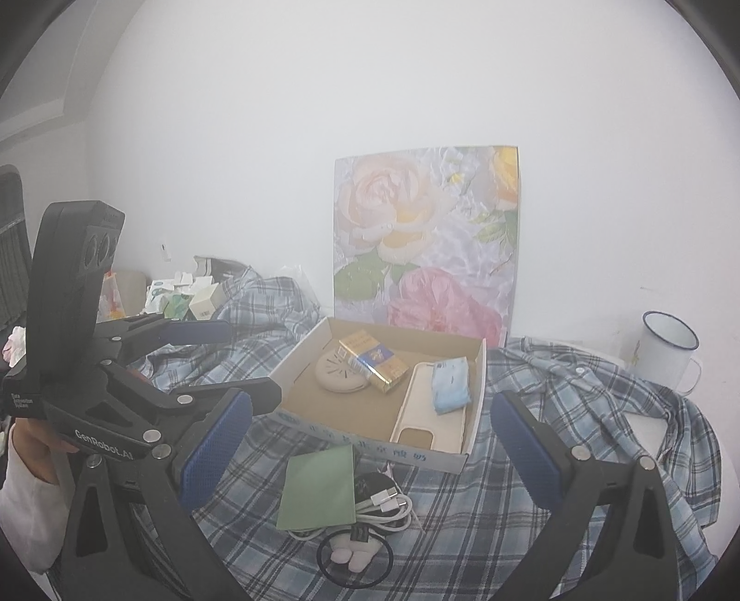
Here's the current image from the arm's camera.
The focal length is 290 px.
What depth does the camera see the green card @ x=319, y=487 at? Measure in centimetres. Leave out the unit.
21
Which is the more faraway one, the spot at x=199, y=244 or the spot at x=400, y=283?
spot at x=199, y=244
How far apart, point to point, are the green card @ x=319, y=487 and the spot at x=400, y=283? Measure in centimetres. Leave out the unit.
30
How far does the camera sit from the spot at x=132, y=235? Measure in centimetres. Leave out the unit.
101
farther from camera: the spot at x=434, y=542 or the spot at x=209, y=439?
spot at x=434, y=542
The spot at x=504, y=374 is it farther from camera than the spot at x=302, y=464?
yes
